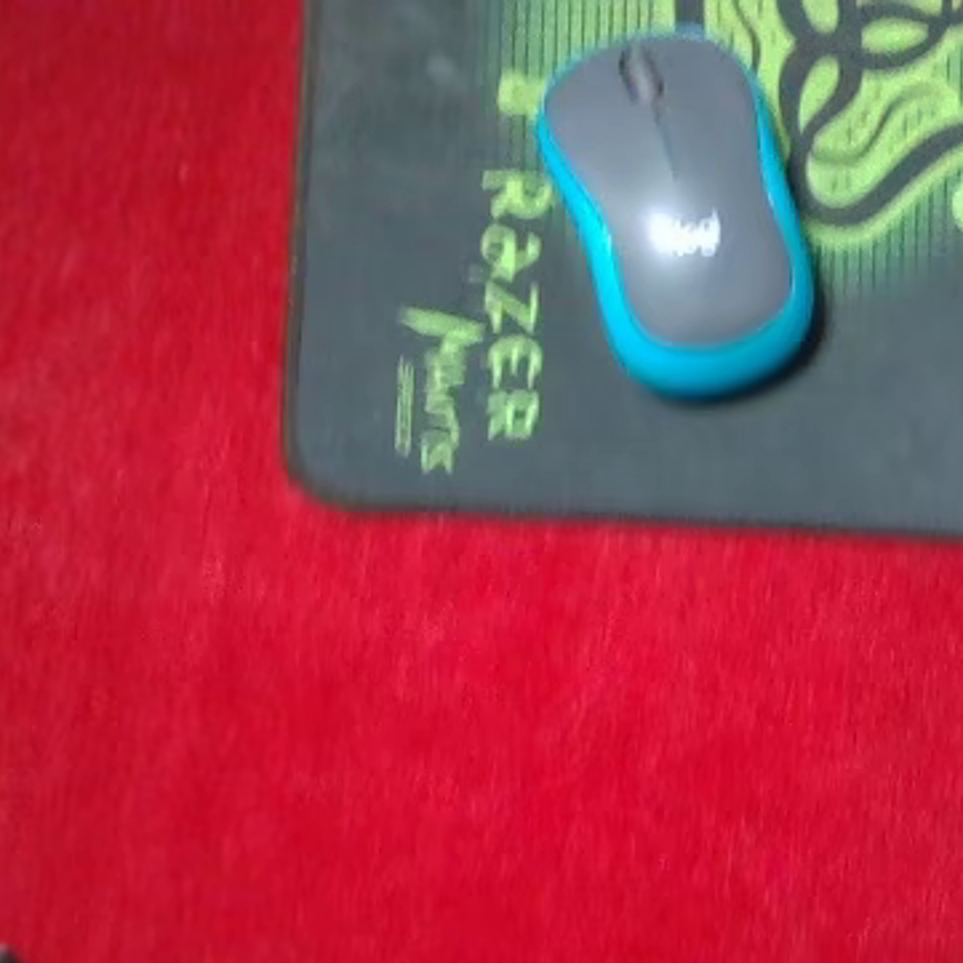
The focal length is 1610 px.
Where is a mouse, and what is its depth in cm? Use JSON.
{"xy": [657, 140], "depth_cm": 40.1}
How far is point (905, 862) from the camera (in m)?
0.422
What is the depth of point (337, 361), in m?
0.430
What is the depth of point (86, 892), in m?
0.422
